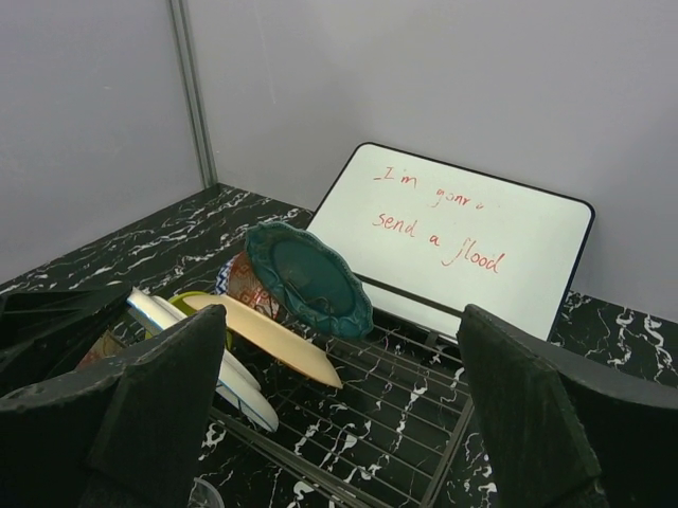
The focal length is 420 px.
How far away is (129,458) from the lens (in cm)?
8.2

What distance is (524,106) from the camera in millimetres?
622

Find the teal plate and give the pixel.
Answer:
(307, 277)

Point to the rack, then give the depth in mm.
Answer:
[424,423], 501 mm

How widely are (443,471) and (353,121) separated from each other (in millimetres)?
605

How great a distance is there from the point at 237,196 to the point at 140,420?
38.65 inches

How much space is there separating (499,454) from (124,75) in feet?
3.13

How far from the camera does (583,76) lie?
1.855 ft

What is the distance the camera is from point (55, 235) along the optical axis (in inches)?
31.60

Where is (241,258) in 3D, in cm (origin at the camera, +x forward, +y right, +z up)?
(56.8, -14.0, 0.0)

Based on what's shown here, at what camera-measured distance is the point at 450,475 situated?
0.45 metres

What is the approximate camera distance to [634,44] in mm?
521

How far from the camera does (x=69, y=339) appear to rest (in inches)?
10.99

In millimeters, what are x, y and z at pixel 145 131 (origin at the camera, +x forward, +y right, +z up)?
(896, -430, 276)

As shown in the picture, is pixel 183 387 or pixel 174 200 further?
pixel 174 200

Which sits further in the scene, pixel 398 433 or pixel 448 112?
pixel 448 112

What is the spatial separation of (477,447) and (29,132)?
863 mm

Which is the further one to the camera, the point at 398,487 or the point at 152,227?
the point at 152,227

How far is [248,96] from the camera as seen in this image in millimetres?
891
